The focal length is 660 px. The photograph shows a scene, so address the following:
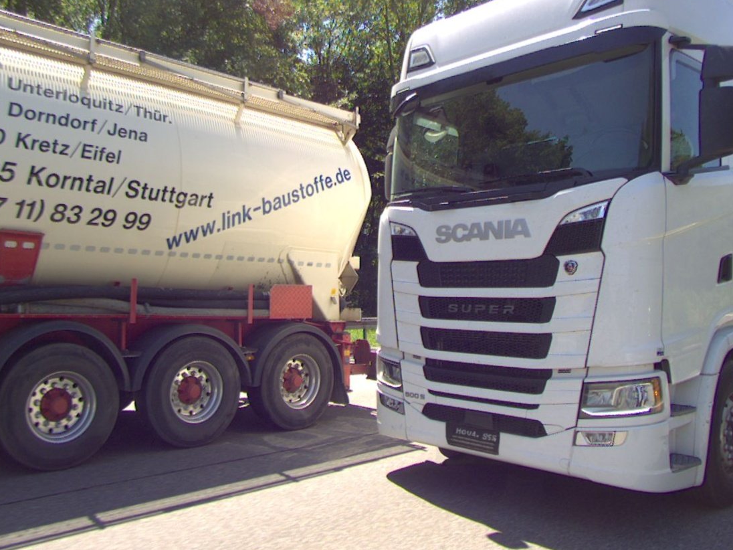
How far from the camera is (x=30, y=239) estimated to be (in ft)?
17.7

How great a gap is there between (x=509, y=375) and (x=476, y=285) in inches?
28.4

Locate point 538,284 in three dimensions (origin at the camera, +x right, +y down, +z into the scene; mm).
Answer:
(1231, 69, 4911)

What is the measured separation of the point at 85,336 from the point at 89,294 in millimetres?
358

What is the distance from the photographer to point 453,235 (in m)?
5.52

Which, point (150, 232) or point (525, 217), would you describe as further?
point (150, 232)

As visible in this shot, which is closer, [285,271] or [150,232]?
[150,232]

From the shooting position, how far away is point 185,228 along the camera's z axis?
251 inches

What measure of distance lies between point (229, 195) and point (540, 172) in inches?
119

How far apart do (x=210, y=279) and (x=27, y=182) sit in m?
2.14

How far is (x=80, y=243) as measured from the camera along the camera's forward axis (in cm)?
541

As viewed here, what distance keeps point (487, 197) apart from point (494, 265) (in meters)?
0.51

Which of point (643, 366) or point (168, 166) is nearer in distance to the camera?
point (643, 366)

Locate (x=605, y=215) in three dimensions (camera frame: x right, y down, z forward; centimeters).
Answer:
(159, -38, 458)

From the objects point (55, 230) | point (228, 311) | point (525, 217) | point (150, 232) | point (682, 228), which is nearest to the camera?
point (682, 228)

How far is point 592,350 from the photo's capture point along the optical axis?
15.1 ft

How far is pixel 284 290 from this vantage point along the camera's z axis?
7.13 meters

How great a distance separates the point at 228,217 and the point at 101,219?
1.37m

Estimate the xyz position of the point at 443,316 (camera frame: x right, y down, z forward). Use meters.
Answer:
(0.64, 0.33, 5.58)

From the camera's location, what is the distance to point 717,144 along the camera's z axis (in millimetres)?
4417

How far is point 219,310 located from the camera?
21.5 feet

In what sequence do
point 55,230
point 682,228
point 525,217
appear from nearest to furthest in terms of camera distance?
point 682,228, point 525,217, point 55,230

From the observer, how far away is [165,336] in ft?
21.2
